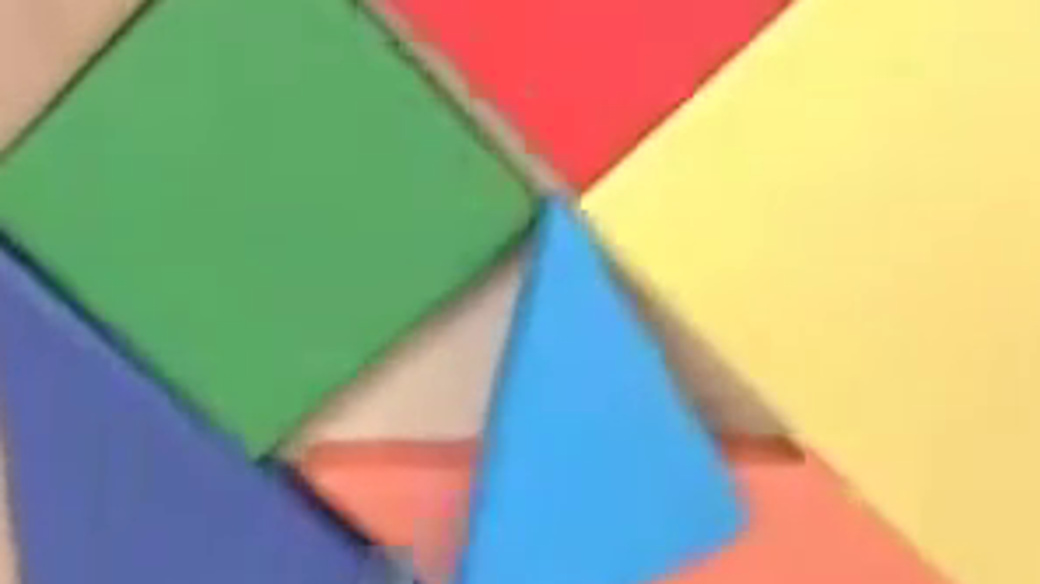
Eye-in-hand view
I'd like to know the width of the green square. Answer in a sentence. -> The true width of the green square is 3.6 cm.
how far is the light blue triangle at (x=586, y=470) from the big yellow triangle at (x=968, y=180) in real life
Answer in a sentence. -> The segment joining the big yellow triangle at (x=968, y=180) and the light blue triangle at (x=586, y=470) has a length of 4.1 cm.
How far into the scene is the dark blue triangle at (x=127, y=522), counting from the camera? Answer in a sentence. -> The distance from the camera to the dark blue triangle at (x=127, y=522) is 15.2 cm.
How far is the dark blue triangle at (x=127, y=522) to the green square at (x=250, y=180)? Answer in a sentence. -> The actual distance between the dark blue triangle at (x=127, y=522) and the green square is close to 3.7 cm.
